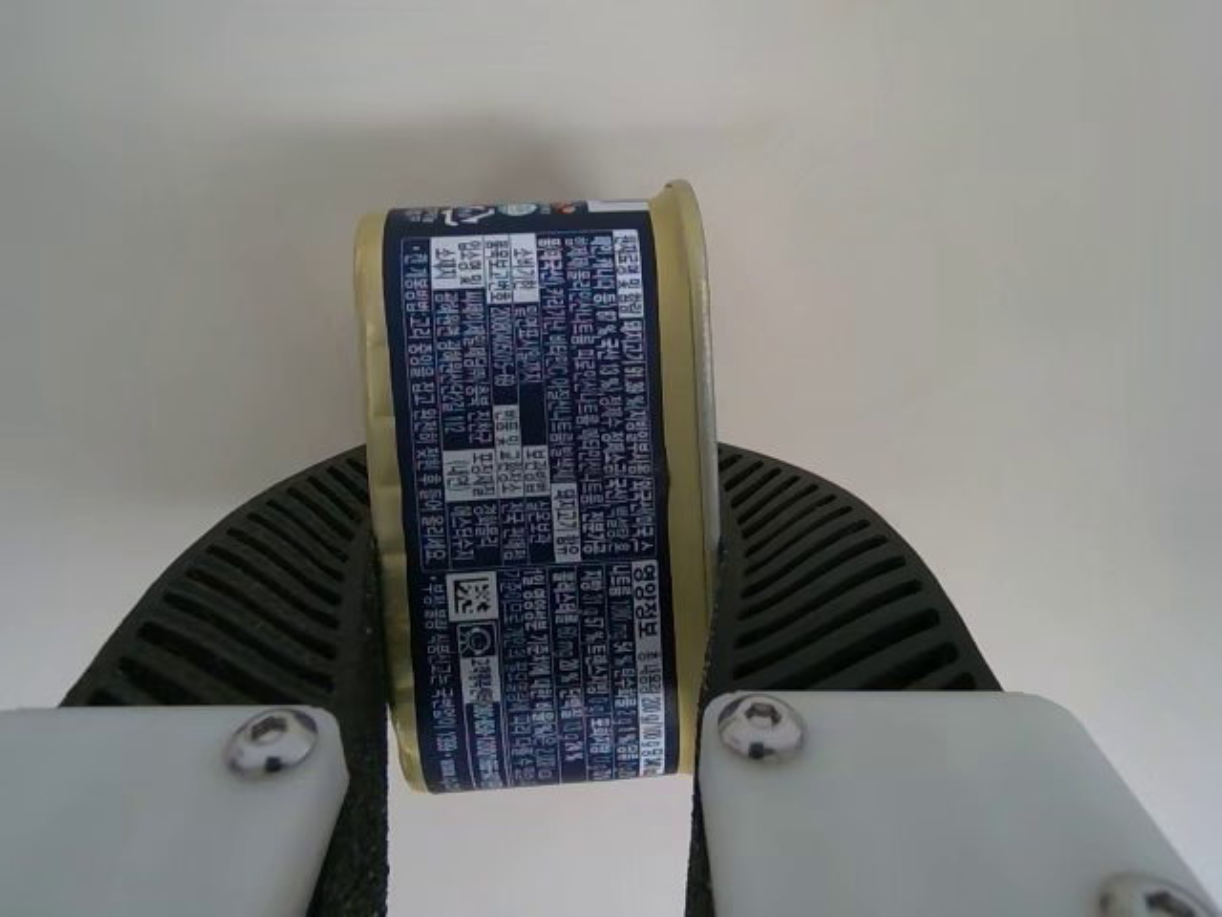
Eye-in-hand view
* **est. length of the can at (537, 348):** 7.8 centimeters
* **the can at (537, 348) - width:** 4.5 centimeters
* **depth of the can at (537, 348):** 9.6 centimeters
